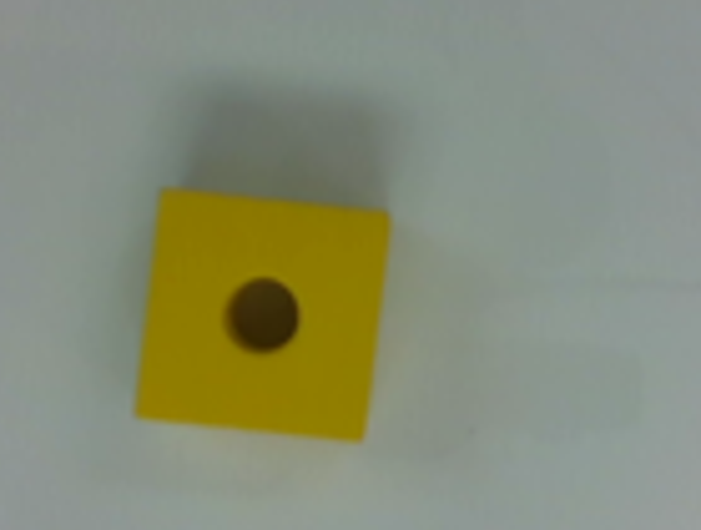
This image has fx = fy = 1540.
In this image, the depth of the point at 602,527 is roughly 35.7 cm.
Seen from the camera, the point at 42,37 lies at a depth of 35.8 cm.
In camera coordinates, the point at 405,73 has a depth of 35.8 cm.
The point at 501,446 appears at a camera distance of 35.7 cm.
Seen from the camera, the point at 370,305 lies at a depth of 32.9 cm.
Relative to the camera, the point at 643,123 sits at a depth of 35.8 cm.
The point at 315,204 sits 35.8 cm from the camera.
